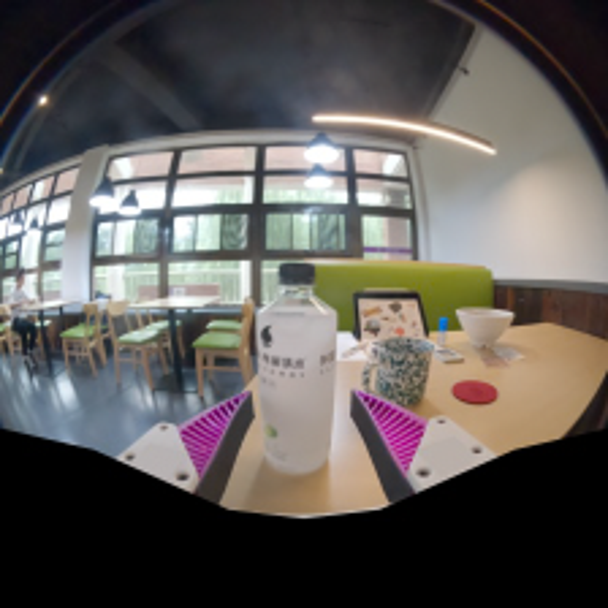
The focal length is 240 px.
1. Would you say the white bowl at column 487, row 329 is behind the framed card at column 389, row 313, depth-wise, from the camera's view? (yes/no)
no
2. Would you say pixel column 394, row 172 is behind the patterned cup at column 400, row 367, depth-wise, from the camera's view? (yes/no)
yes
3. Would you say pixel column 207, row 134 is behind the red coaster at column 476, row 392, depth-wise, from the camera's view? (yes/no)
yes
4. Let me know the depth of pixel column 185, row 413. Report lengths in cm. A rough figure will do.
144 cm
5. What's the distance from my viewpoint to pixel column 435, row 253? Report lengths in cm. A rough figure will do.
237 cm
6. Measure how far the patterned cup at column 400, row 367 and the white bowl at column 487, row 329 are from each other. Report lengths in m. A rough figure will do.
0.40 m
